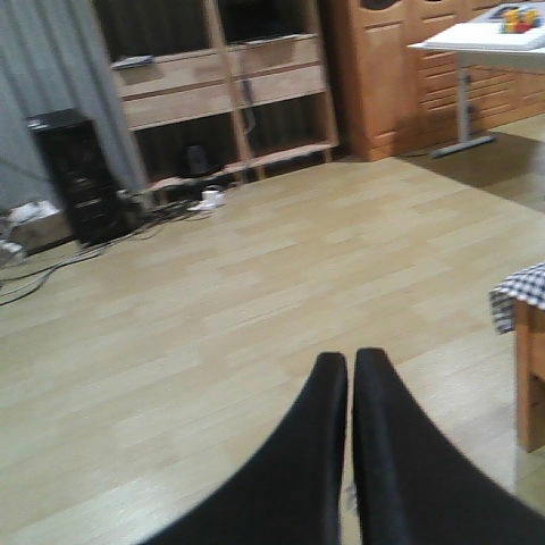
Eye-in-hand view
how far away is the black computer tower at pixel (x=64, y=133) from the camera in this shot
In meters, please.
2.576 m or so.

